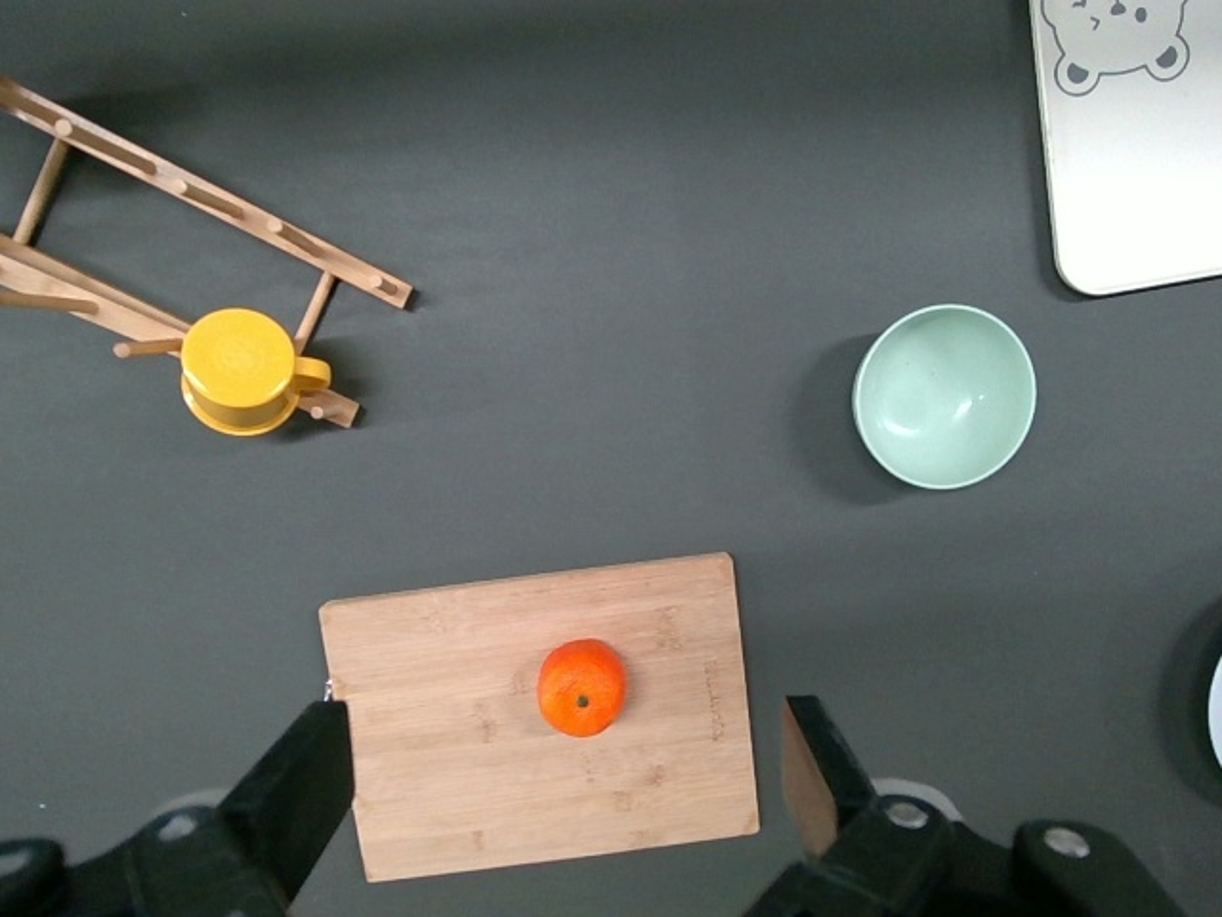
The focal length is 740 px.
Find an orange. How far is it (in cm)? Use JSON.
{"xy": [583, 679], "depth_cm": 53.6}
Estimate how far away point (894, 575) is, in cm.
60.5
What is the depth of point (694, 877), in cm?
62.6
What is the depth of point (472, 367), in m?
0.58
